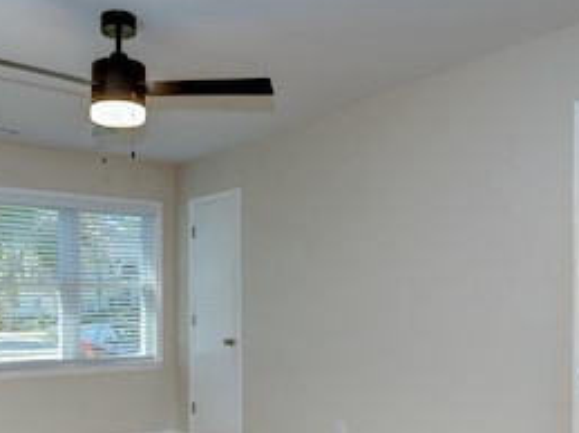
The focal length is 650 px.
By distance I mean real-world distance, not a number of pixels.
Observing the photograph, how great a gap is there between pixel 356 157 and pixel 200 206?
1795 mm

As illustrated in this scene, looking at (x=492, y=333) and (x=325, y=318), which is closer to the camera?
(x=492, y=333)

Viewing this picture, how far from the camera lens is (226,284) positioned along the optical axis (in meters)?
5.09

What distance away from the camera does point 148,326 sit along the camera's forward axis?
5.50 m

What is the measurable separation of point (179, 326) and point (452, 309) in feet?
9.23

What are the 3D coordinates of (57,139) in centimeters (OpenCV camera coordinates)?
(-172, -56, 473)

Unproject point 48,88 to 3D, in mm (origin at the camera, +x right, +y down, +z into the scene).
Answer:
(-1350, -705, 3603)

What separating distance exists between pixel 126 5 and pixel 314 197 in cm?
199

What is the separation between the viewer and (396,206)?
3.84 meters

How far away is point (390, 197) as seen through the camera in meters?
3.89

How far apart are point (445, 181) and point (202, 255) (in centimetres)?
241

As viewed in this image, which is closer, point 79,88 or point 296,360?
point 79,88

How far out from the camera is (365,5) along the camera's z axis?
2849 millimetres

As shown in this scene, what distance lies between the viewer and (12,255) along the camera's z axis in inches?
189

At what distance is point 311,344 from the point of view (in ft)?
14.1

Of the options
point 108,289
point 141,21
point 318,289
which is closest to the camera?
point 141,21

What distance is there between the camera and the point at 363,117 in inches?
161

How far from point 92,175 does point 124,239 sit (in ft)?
1.96

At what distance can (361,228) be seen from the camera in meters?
4.04

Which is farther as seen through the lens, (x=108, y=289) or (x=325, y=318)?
(x=108, y=289)

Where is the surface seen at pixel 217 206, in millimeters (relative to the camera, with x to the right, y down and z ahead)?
(-596, -66, 5276)

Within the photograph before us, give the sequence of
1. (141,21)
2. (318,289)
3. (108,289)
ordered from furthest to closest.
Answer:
(108,289)
(318,289)
(141,21)

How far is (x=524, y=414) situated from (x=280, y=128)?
2410 mm
